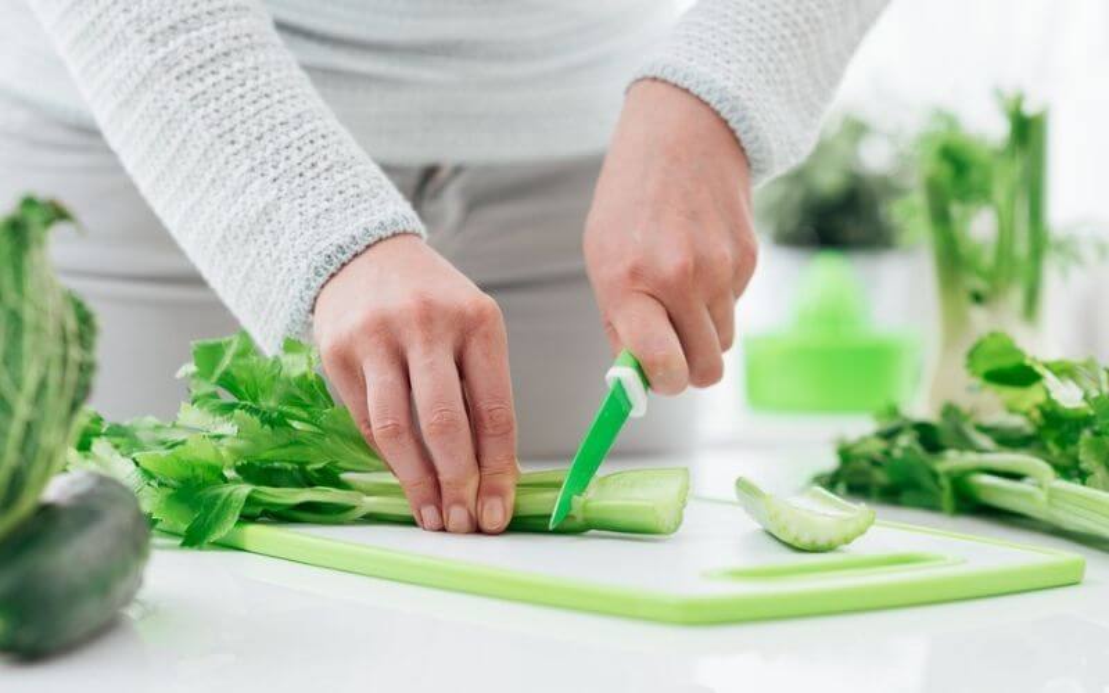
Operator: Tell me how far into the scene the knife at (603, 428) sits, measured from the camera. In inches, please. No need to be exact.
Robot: around 38 in
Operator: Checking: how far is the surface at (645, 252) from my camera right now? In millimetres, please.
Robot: around 1029 mm
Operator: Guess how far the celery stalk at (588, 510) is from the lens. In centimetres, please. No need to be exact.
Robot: around 95 cm
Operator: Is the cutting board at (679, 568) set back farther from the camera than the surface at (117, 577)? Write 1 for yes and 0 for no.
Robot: 1
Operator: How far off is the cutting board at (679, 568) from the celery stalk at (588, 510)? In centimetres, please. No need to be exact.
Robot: around 10 cm
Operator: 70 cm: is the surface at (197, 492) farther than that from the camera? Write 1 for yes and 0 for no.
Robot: 1
